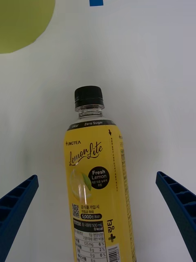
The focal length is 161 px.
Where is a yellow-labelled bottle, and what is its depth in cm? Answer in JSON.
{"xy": [98, 192], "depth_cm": 14.1}
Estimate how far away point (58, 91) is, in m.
0.210
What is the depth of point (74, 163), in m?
0.149
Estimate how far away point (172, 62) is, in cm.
21.7
